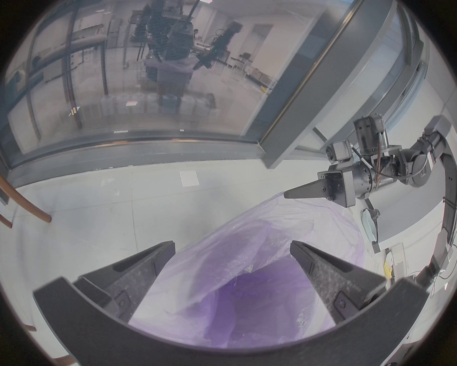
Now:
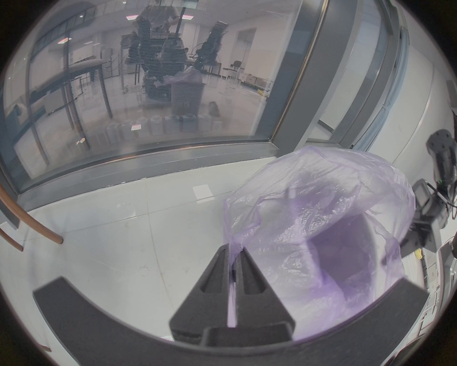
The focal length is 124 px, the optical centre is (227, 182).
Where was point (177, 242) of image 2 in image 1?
[155, 231]
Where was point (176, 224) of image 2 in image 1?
[156, 213]
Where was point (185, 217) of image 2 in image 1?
[165, 208]
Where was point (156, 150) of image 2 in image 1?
[146, 139]
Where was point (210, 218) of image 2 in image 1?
[187, 211]
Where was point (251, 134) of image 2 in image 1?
[242, 134]
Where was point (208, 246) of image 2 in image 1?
[182, 237]
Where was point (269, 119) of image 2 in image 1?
[261, 122]
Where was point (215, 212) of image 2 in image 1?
[193, 207]
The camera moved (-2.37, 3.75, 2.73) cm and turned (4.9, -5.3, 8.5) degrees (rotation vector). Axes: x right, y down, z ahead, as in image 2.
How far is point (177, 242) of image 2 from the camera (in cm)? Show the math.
Match in image 1: (155, 231)
Lens distortion: too large to triangulate
Depth ≈ 28.9 cm
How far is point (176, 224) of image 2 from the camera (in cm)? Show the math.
Match in image 1: (156, 213)
Lens distortion: too large to triangulate
Depth ≈ 32.4 cm
